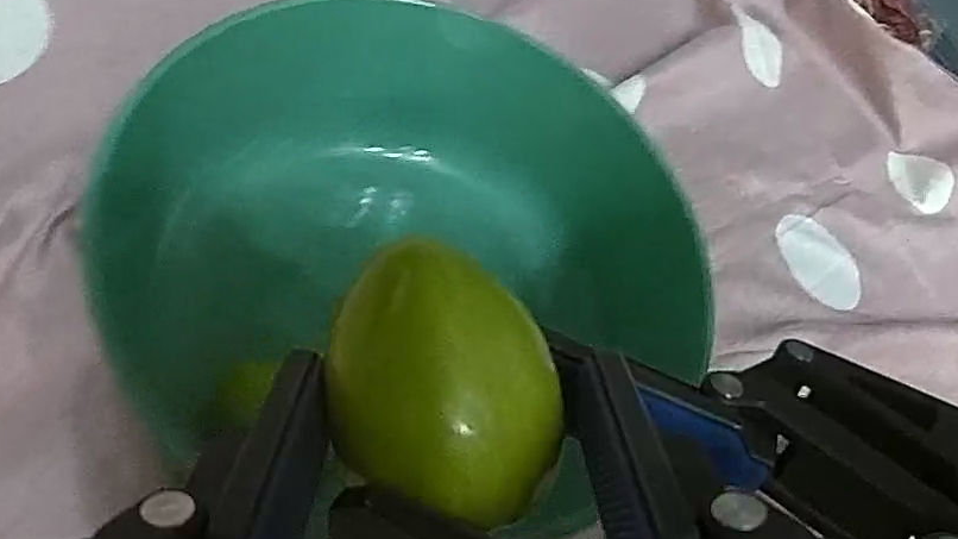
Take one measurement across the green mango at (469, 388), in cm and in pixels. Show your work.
True size: about 3.9 cm
Opposite edges: (332, 332), (562, 427)
Size in the image = sqrt((562 - 332)^2 + (427 - 332)^2) = 249 px
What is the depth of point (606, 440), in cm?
9.9
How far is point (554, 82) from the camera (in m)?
0.295
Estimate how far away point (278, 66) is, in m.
0.275
